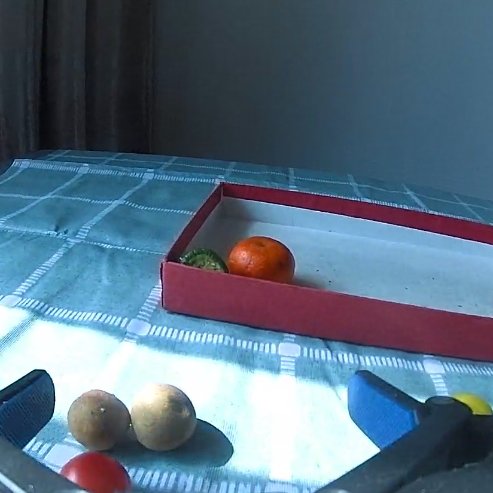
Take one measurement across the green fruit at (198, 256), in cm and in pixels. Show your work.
Physical size ≈ 2.7 cm
Edges: (182, 254), (225, 262)
Size in the image = √((225 - 182)² + (262 - 254)²) = 44 px
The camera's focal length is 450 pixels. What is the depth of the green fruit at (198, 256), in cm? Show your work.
Depth = focal length × physical size / size in the image = 450 × 2.7 / 44 = 27.6 cm
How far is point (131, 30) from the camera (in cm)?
118.8
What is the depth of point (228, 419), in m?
0.20
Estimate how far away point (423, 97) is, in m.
1.01
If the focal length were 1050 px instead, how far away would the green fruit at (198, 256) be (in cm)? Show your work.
Depth = focal length × physical size / size in the image = 1050 × 2.7 / 44 = 64.4 cm
